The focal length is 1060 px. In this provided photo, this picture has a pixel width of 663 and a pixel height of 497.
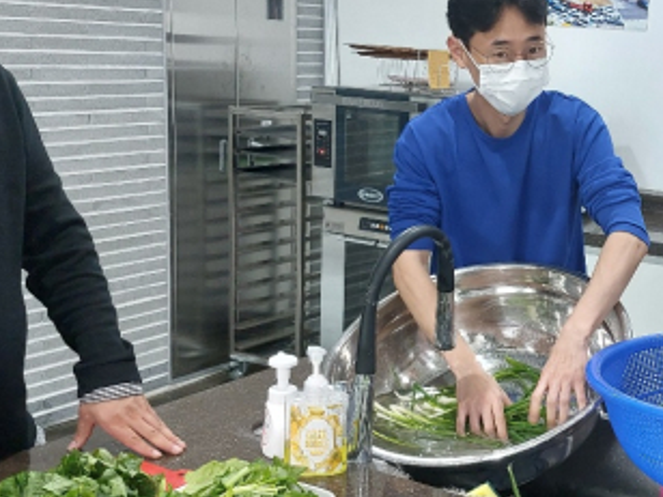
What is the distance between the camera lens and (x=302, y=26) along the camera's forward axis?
17.3ft

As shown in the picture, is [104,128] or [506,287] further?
[104,128]

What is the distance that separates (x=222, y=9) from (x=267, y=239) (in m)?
1.12

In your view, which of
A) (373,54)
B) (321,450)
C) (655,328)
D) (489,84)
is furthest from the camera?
(373,54)

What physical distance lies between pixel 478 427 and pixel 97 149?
116 inches

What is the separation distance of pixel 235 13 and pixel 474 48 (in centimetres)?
283

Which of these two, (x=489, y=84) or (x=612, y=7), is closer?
(x=489, y=84)

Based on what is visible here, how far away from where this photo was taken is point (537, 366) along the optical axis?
2.26 metres

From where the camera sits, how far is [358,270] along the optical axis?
16.1 ft

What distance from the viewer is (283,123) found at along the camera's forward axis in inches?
195

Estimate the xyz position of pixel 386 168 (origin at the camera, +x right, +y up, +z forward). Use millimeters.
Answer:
(246, 353, 4719)

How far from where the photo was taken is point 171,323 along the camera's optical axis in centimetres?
499

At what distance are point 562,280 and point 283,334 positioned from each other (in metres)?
3.31

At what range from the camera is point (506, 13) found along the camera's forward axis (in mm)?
2262

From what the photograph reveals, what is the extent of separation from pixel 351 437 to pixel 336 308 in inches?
128

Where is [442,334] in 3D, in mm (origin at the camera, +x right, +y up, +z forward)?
(174, -135, 1661)

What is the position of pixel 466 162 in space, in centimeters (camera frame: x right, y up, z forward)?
(31, 20, 240)

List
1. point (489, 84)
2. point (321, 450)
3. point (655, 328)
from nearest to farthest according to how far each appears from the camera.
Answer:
point (321, 450) < point (489, 84) < point (655, 328)

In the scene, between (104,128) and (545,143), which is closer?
(545,143)

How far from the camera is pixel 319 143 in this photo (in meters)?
4.69

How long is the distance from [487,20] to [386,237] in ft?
7.52

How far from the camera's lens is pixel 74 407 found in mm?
4683

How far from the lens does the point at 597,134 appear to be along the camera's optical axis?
2.39 m
